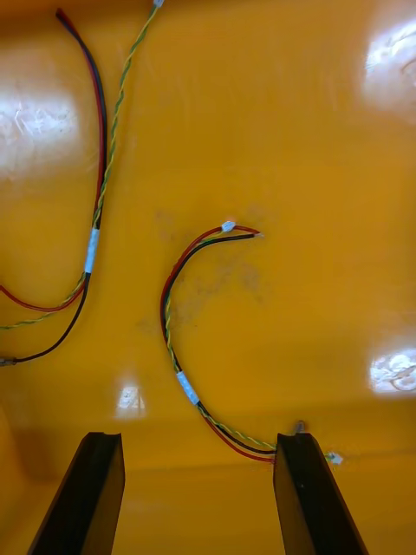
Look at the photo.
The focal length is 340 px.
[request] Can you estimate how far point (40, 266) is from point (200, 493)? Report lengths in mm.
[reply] The actual distance between point (200, 493) and point (40, 266) is close to 167 mm.
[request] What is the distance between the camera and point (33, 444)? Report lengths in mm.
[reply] Relative to the camera, point (33, 444) sits at a depth of 224 mm.
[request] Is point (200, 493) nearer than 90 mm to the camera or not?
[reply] nope
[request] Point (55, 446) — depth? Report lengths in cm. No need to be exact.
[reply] Seen from the camera, point (55, 446) lies at a depth of 22 cm.
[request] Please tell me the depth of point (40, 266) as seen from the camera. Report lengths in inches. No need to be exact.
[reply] Along the camera's viewing axis, point (40, 266) is 7 in out.
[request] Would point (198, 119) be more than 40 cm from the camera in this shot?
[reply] nope
